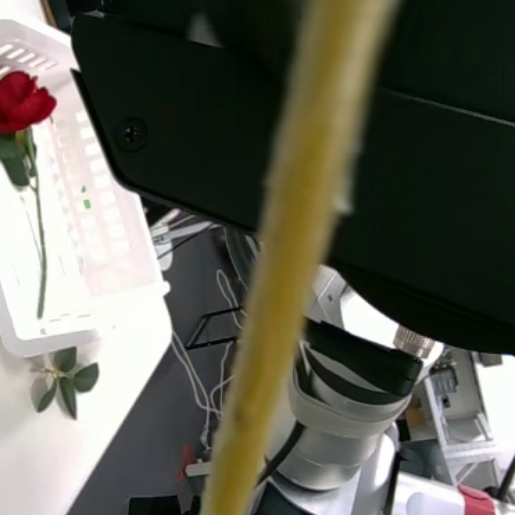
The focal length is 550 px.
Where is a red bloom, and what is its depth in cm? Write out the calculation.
Pixel: (15, 100)
Edges: (7, 75), (27, 128)
Size in the image = √((27 − 7)² + (128 − 75)²) = 57 px
True size ≈ 6.5 cm
Distance from the camera = focal length × true size / size in the image = 550 × 6.5 / 57 = 62.7 cm
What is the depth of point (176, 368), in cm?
300.6
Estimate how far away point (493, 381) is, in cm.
428.2
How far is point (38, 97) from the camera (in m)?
0.655
